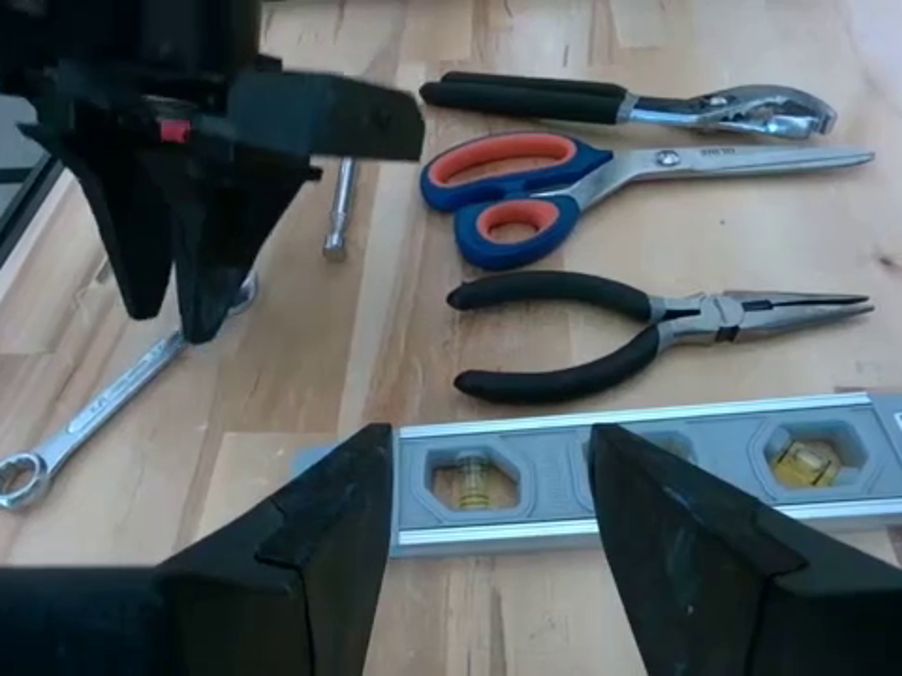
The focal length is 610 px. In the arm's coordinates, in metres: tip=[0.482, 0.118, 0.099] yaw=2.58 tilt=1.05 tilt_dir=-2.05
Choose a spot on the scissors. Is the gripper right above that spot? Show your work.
Scissors: at (540, 198)
Spot straight below the gripper: (518, 600)
Error right in the picture ≈ 0.024 m
Error up in the picture ≈ 0.164 m
Picture right, in the arm's axes = (cos(yaw), sin(yaw)) = (cos(2.58), sin(2.58)) = (-0.846, 0.533)
Picture up, in the arm's axes = (-sin(yaw), cos(yaw)) = (-0.533, -0.846)
Move = error right · picture right + error up · picture up = 0.024 · (-0.846, 0.533) + 0.164 · (-0.533, -0.846) = (-0.108, -0.126) m
New position = tip + move = (0.482, 0.118) + (-0.108, -0.126) = (0.374, -0.008) m
Length of the move = √((-0.108)² + (-0.126)²) = 0.166 m
Lined up (within 0.02 m)? 0.166 ≥ 0.02, so no
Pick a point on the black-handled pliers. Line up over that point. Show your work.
Black-handled pliers: at (731, 316)
Spot straight below the gripper: (518, 600)
Error right in the picture ≈ 0.087 m
Error up in the picture ≈ 0.093 m
Picture right, in the arm's axes = (cos(yaw), sin(yaw)) = (cos(2.58), sin(2.58)) = (-0.846, 0.533)
Picture up, in the arm's axes = (-sin(yaw), cos(yaw)) = (-0.533, -0.846)
Move = error right · picture right + error up · picture up = 0.087 · (-0.846, 0.533) + 0.093 · (-0.533, -0.846) = (-0.123, -0.032) m
New position = tip + move = (0.482, 0.118) + (-0.123, -0.032) = (0.359, 0.086) m
Length of the move = √((-0.123)² + (-0.032)²) = 0.127 m
Lined up before moving (within 0.02 m)? 0.127 ≥ 0.02, so no
